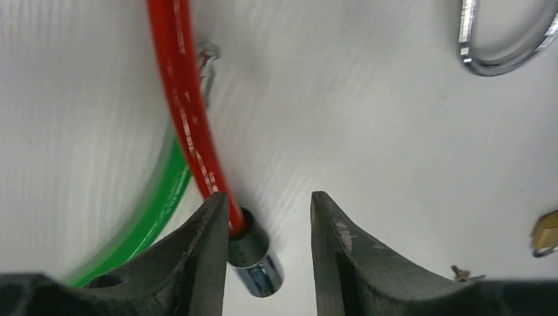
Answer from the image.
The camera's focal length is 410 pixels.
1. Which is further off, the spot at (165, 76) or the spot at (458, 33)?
spot at (458, 33)
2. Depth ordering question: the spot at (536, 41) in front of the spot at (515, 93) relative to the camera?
Yes.
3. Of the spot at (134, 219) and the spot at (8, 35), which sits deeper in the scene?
spot at (134, 219)
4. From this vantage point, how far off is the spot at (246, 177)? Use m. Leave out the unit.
0.198
